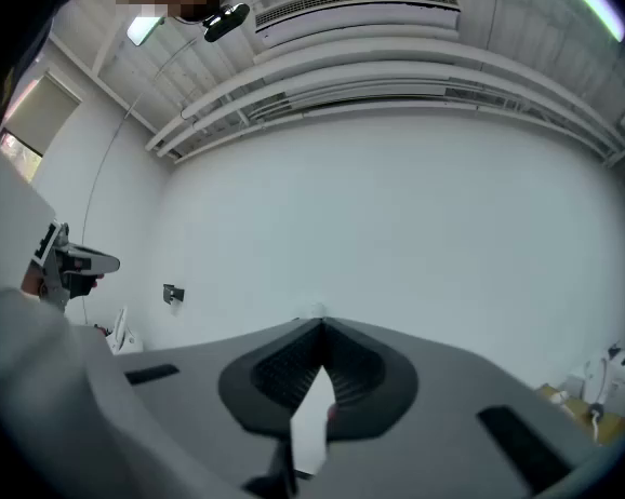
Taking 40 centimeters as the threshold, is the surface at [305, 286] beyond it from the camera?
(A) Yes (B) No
A
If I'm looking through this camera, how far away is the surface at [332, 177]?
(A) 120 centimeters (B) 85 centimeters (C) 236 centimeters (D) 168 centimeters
B
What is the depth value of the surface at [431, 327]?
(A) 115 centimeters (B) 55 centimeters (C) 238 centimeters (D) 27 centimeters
B
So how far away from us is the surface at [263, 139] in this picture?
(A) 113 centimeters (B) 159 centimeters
A
